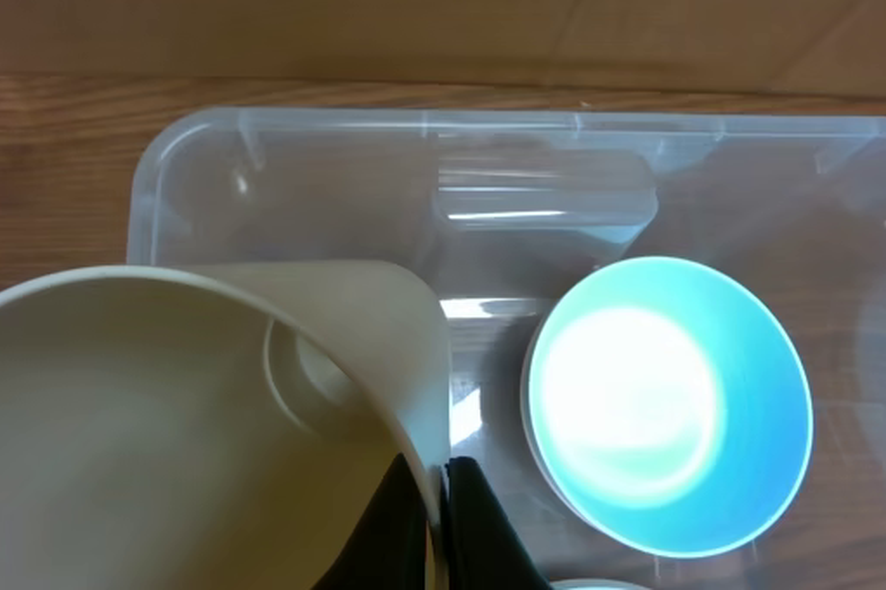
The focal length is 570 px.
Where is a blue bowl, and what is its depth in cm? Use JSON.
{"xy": [668, 401], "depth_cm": 26.1}
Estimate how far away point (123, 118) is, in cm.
31.6
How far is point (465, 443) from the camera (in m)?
0.28
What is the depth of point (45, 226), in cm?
29.6
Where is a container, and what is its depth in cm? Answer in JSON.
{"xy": [495, 243], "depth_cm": 24.7}
